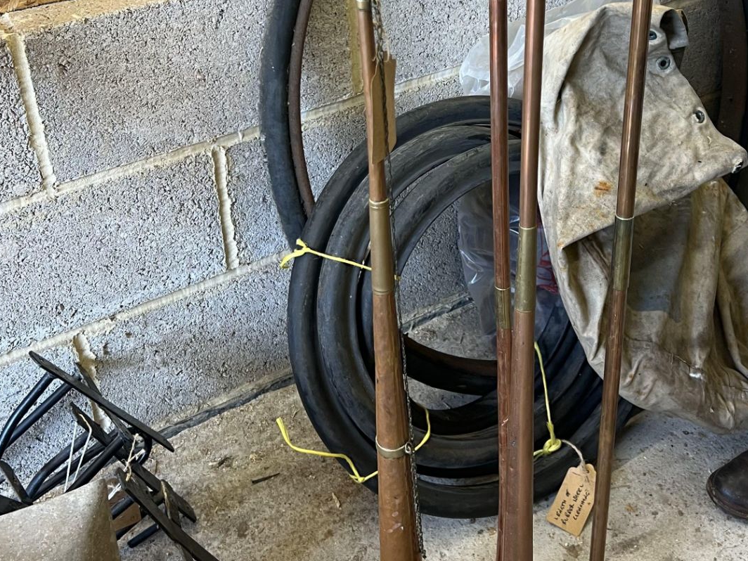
Quick one: depth of the dirty canvas bag @ [673, 228]? -> roughly 2.05 m
Does the gap between the lens and the long copper tube @ [394, 431] exceed 4 m? -> nope
What is the depth value of the grey concrete block @ [149, 67]? -> roughly 1.95 m
Looking at this photo, what's the depth of the spot at pixel [57, 325]? -> roughly 2.00 m
Give me the depth of the spot at pixel [583, 136]. -> roughly 1.93 m
the depth at the spot at pixel [295, 532]? -> roughly 1.98 m
